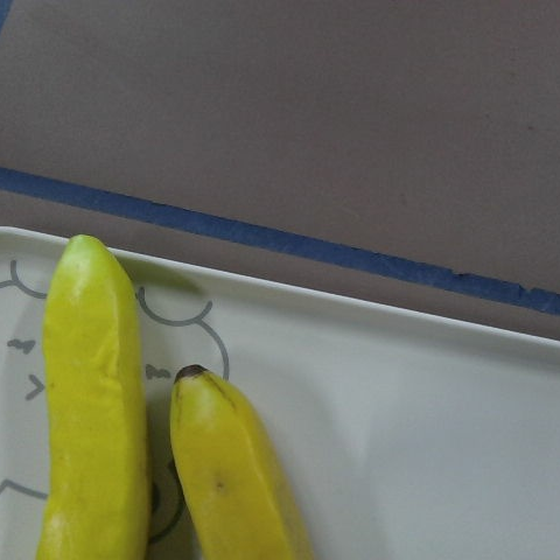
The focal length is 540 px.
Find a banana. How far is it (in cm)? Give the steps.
Location: (245, 513)
Opposite edges: (181, 484), (274, 455)
Span in the image = √((274 - 181)² + (484 - 455)²) = 97 px
Physical span ≈ 3.3 cm
Distance from the camera = focal length × physical span / span in the image = 540 × 3.3 / 97 = 18.4 cm
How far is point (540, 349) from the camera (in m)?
0.225
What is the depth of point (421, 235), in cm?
24.1
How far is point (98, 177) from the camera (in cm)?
24.0
